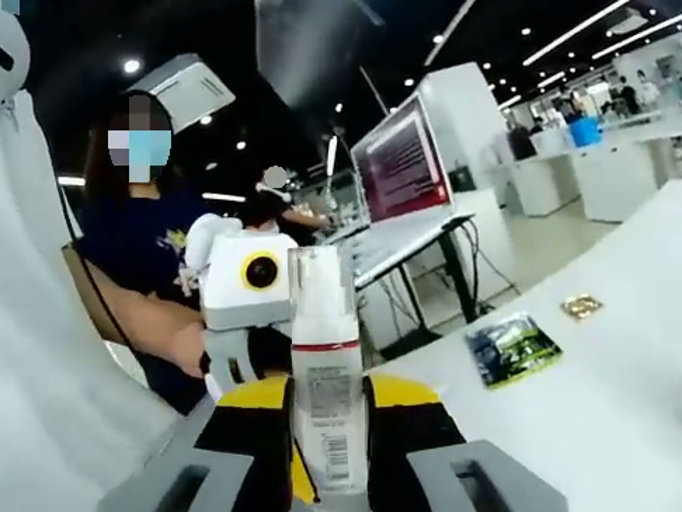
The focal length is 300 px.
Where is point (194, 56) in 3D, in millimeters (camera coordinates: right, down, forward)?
(-1172, -1615, 1792)

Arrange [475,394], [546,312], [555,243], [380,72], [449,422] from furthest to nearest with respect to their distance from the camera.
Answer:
[380,72] → [555,243] → [546,312] → [475,394] → [449,422]

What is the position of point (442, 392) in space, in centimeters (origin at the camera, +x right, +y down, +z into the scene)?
(14.1, 18.7, 36.3)

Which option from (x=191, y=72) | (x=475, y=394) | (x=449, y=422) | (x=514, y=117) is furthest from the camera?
(x=514, y=117)

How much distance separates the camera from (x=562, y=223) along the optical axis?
266.7 cm

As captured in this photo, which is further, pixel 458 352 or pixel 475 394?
pixel 458 352

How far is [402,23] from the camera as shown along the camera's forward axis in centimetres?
266.3

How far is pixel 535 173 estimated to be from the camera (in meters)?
2.913

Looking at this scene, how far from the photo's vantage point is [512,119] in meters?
4.525

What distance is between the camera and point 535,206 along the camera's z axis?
3.093 meters

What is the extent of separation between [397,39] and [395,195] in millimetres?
3574

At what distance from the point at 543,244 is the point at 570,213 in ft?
3.007

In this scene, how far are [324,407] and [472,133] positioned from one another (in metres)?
4.568

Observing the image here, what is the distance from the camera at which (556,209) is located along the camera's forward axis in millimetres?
3023

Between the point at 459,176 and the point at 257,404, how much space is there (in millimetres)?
4751

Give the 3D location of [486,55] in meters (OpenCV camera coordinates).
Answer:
(2.473, -3.311, 3.688)

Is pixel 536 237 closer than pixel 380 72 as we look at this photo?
Yes

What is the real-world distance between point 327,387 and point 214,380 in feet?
0.312

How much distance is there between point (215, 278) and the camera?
0.177 meters

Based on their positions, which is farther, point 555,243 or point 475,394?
point 555,243

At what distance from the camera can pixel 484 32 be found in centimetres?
301.6

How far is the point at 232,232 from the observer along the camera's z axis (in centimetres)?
19.8

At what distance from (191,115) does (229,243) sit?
9.842 feet
